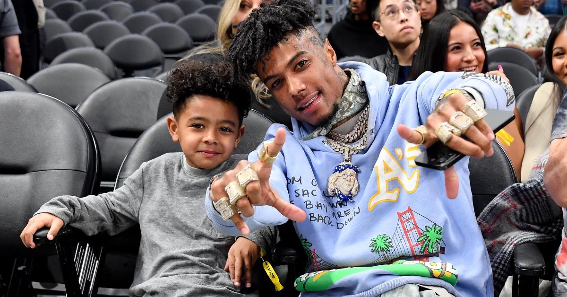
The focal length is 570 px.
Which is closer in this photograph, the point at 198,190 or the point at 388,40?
the point at 198,190

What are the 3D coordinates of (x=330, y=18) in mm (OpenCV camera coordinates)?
(550, -1518, 6656)

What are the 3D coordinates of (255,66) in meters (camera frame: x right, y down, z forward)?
(-0.07, -0.21, 1.49)

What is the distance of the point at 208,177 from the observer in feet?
5.54

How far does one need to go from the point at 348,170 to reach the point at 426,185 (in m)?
0.20

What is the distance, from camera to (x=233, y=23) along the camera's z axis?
2.43 metres

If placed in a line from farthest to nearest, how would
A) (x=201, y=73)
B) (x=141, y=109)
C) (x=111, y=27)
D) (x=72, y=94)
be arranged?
1. (x=111, y=27)
2. (x=72, y=94)
3. (x=141, y=109)
4. (x=201, y=73)

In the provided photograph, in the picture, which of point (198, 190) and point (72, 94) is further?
point (72, 94)

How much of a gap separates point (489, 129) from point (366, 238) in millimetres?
459

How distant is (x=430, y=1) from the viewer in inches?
131

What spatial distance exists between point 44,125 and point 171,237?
0.60 metres

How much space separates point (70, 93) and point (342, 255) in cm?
227

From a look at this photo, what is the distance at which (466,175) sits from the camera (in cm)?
140

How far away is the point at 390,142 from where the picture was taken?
1.38 meters

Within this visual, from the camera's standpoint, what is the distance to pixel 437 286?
1.28 metres

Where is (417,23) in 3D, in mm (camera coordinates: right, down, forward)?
(659, -615, 2797)

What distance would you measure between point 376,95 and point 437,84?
16 centimetres

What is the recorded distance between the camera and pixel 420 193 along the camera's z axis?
1.33 meters

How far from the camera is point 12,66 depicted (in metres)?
3.71

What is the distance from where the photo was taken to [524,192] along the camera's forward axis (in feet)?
4.87

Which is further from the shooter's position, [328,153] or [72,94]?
[72,94]

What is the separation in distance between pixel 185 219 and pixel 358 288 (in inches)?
22.1

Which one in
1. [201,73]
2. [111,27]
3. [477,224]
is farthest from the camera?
[111,27]
